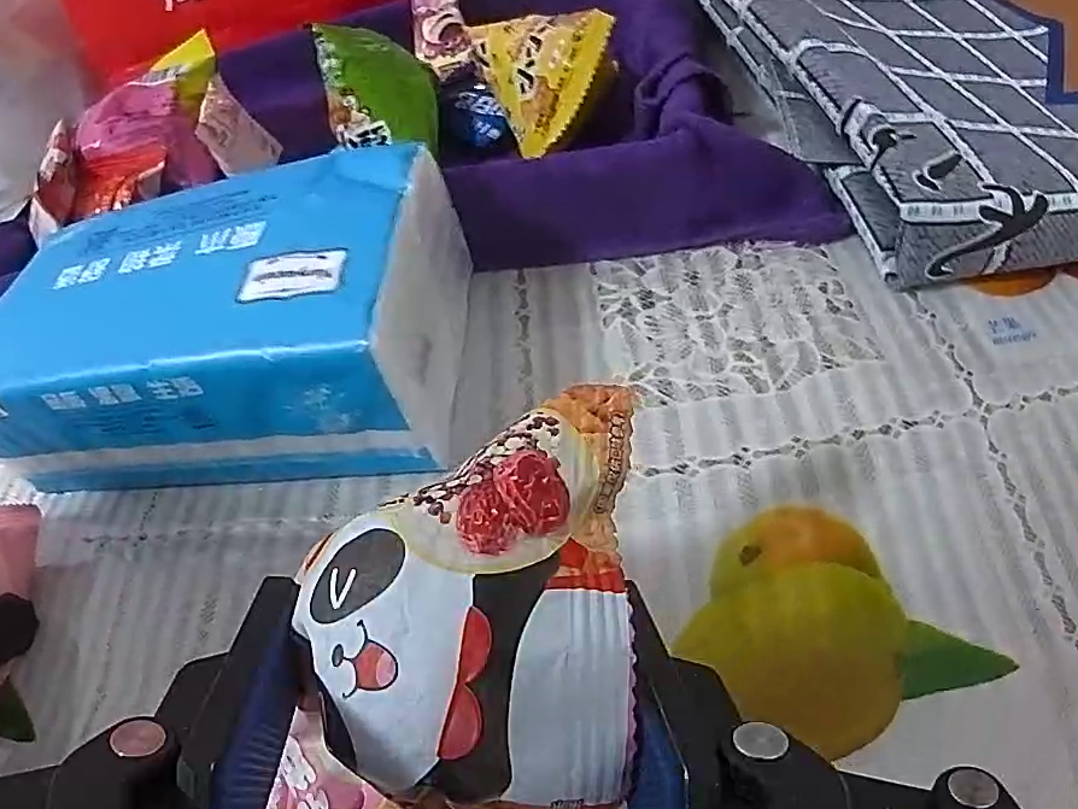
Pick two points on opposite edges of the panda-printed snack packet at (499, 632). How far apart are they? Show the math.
Actual span ≈ 4.4 cm
Endpoints: (299, 632), (630, 632)
Span in the image = 630 − 299 = 331 px
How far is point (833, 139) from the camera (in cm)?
21.7
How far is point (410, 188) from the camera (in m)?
0.192
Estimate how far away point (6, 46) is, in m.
0.389
